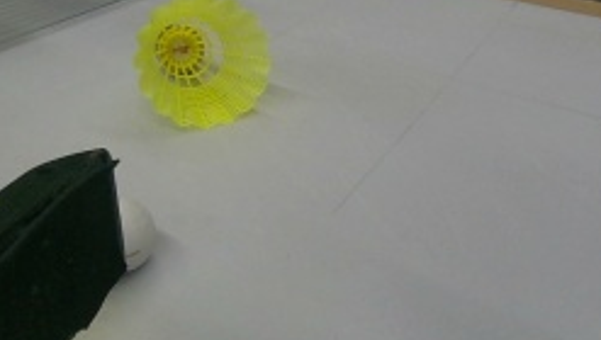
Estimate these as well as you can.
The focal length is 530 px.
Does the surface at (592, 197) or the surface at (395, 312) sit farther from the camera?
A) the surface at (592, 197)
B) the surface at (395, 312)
A
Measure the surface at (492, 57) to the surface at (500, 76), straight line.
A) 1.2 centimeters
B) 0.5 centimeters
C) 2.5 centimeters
C
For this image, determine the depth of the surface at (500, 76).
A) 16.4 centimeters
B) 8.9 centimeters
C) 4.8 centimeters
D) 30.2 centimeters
D
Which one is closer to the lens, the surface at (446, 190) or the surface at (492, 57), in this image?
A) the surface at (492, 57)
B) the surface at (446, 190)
B
